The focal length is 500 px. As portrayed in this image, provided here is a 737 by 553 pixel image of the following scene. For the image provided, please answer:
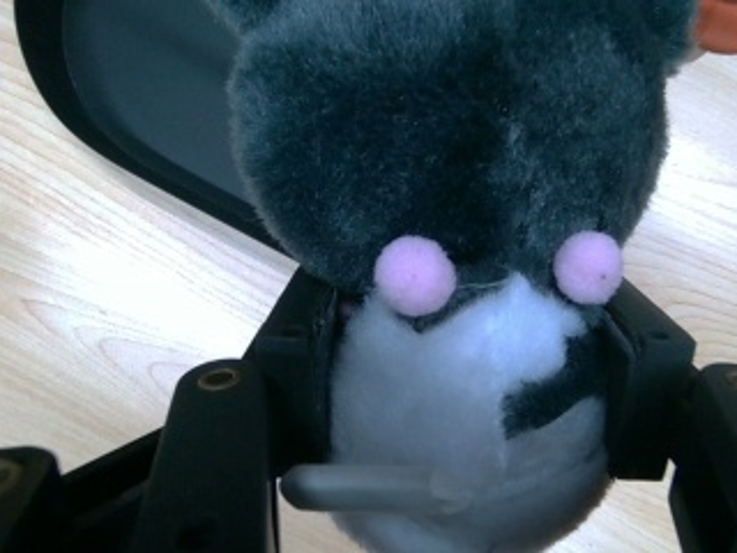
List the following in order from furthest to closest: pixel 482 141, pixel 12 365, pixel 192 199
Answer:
pixel 12 365, pixel 192 199, pixel 482 141

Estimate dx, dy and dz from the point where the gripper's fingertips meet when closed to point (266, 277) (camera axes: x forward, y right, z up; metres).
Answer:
(0.153, -0.071, 0.006)

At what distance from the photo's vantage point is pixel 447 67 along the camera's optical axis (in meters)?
0.060

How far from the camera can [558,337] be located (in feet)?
0.231

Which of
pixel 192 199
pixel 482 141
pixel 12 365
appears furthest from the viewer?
pixel 12 365

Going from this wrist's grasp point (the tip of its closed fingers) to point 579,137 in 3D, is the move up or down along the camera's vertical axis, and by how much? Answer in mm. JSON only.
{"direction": "up", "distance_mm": 24}

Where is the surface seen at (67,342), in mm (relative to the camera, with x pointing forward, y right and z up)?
(280, -159, -35)

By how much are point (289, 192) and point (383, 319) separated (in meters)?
0.023

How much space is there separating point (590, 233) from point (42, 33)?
0.935 ft

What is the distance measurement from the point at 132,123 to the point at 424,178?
24.6cm

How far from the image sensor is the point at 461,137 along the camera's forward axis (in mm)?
63

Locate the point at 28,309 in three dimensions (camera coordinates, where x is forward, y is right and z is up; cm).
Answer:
(28.2, -18.0, -1.8)

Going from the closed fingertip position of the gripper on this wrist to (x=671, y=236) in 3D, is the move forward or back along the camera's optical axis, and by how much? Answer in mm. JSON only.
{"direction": "forward", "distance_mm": 127}

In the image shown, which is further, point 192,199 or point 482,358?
point 192,199

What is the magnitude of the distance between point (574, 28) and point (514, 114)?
1.3 centimetres

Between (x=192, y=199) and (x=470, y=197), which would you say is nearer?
(x=470, y=197)

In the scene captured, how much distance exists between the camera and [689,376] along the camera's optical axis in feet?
0.229

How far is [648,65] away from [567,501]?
64 mm

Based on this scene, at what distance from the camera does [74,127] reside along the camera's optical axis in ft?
0.812

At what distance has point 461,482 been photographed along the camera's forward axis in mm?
69

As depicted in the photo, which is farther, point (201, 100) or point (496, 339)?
point (201, 100)

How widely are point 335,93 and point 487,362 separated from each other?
4.1 centimetres

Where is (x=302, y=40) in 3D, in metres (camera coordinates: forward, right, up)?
(0.065, -0.008, 0.030)

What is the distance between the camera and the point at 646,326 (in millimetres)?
73

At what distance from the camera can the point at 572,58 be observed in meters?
0.060

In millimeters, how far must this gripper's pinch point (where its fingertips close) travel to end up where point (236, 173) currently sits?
181

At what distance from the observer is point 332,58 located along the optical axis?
6.4 centimetres
